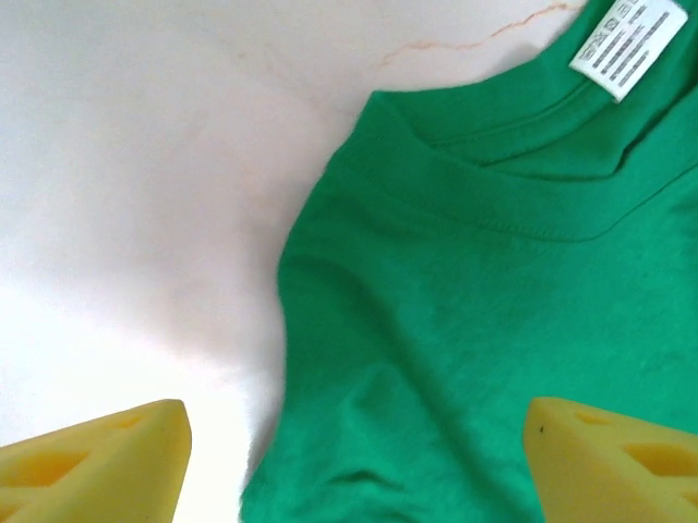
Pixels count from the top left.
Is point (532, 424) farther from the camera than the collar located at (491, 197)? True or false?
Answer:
false
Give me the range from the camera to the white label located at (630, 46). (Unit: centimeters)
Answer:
Depth: 14.2 centimeters.
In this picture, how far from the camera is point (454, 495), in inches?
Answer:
Roughly 5.8 inches.
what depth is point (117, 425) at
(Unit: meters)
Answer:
0.078 meters from the camera.
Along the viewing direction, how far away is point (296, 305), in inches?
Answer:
Point (296, 305) sits about 5.3 inches away.
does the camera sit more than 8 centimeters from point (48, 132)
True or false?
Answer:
true
